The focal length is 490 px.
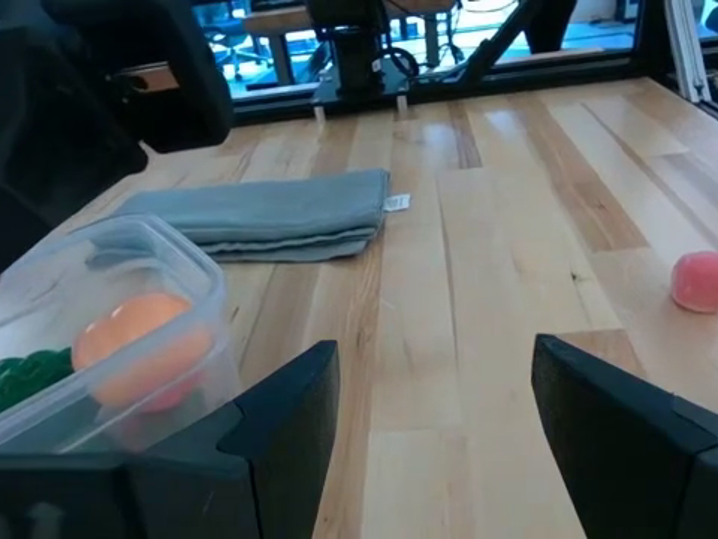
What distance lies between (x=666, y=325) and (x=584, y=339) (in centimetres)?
4.5

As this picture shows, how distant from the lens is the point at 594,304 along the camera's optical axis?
0.891ft

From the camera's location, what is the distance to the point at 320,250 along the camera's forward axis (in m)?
0.36

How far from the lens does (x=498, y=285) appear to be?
0.30 m

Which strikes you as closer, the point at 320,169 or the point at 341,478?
the point at 341,478

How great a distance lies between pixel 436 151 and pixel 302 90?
0.29 meters

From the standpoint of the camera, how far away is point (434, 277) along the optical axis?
0.32 meters

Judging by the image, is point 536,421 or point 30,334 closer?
point 536,421

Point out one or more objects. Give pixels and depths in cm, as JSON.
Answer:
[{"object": "orange ball", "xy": [144, 348], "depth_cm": 17.5}]

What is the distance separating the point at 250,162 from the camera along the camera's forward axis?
0.55 meters

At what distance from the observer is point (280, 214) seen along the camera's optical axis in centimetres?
39.9

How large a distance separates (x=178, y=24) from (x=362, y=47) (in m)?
0.49

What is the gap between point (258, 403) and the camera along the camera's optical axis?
0.07 meters

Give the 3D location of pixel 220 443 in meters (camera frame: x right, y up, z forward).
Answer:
(-0.017, -0.022, 0.062)

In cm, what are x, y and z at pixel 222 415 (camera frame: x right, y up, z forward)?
(-2.0, -2.1, 7.1)

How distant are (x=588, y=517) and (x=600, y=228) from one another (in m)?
0.30

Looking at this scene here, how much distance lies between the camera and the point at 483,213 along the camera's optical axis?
14.85 inches

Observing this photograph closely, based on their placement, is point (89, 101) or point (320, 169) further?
point (320, 169)
